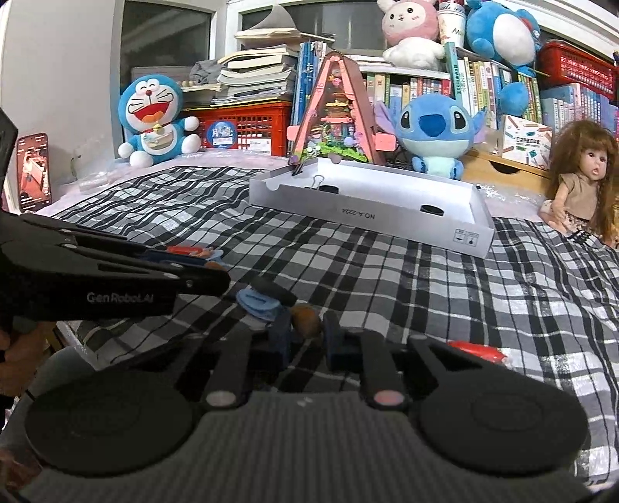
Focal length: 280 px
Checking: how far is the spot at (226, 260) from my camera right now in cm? The camera is separated from the spot at (226, 260) by 25.6 cm.
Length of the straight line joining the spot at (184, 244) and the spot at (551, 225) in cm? A string stretched from the spot at (184, 244) to the spot at (551, 225) would measure 53.6 cm.
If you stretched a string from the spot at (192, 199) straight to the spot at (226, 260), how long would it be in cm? The Euclidean distance from the spot at (192, 199) to the spot at (226, 260) measures 19.4 cm.
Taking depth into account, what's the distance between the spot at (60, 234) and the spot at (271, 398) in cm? Between the spot at (60, 234) and the spot at (271, 398), the distance is 15.1 cm.
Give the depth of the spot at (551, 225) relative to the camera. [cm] Seen from the camera, the spot at (551, 225) lies at a depth of 34.7 cm.
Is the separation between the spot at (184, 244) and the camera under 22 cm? No
